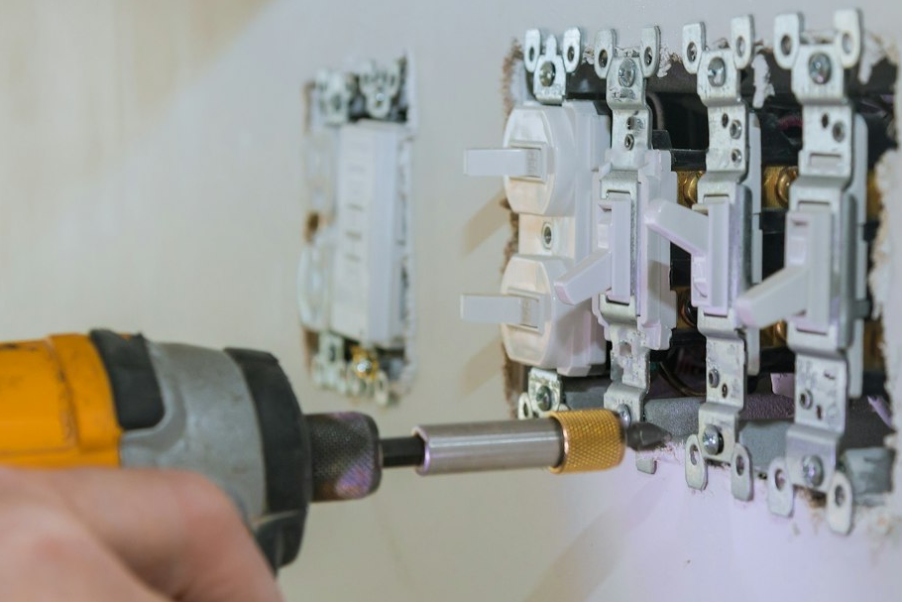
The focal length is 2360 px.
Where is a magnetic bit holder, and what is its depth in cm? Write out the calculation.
Position in the image: (532, 443)
Edge pixels: (423, 449), (663, 435)
Span in the image = √((663 - 423)² + (449 - 435)²) = 240 px
Real span ≈ 7.1 cm
Distance = focal length · real span / span in the image = 2360 · 7.1 / 240 = 69.8 cm
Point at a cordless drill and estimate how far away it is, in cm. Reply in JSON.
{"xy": [49, 420], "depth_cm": 62.6}
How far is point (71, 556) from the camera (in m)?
0.55
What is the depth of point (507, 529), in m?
0.82
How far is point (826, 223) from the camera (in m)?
0.63
